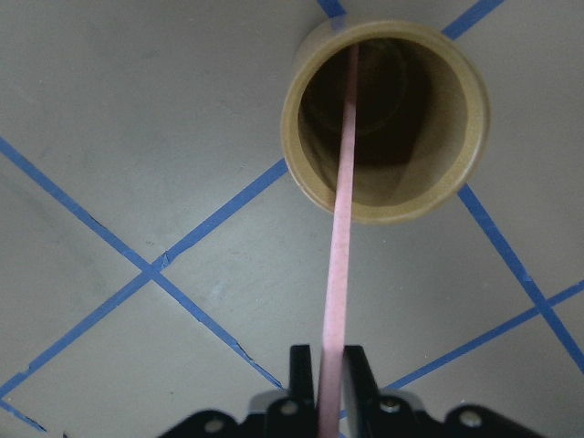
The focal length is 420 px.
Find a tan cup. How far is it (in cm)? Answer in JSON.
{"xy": [422, 104], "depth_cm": 23.9}
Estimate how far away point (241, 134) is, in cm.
29.8
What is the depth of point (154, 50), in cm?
27.4
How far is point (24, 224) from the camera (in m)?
0.335
